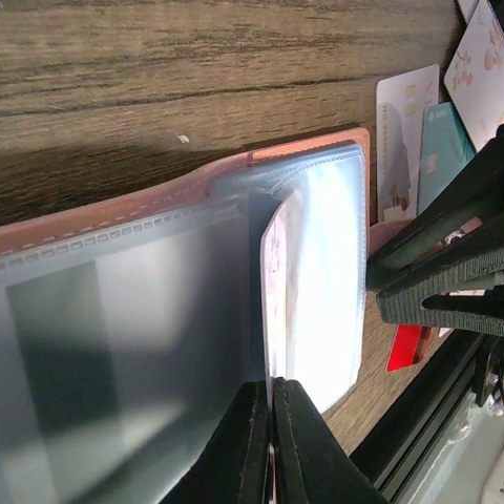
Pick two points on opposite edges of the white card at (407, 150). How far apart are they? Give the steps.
True span ≈ 6.2 cm
Edge pixels: (407, 72), (407, 217)
Span in the image = 217 − 72 = 145 px
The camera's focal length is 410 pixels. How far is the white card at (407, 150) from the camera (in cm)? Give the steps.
Depth = focal length × true span ÷ span in the image = 410 × 6.2 ÷ 145 = 17.5 cm
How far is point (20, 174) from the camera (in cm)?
7.1
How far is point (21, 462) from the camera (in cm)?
7.4
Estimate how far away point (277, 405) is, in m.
0.08
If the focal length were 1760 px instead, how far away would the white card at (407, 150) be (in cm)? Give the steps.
Depth = focal length × true span ÷ span in the image = 1760 × 6.2 ÷ 145 = 75.3 cm
